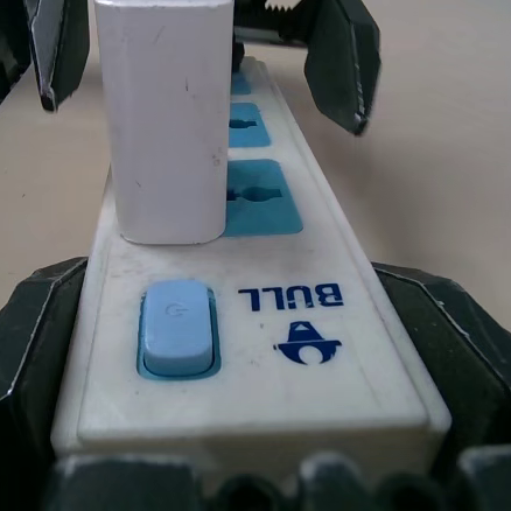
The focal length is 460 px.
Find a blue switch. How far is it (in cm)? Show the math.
Pixel: (174, 326)
Edges: (140, 329), (212, 329)
Size in the image = 212 − 140 = 72 px
Physical size ≈ 1.1 cm
Distance from the camera = focal length × physical size ÷ size in the image = 460 × 1.1 ÷ 72 = 7.0 cm
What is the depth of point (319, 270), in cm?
8.6
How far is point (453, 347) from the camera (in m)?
0.065
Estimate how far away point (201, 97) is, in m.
0.079
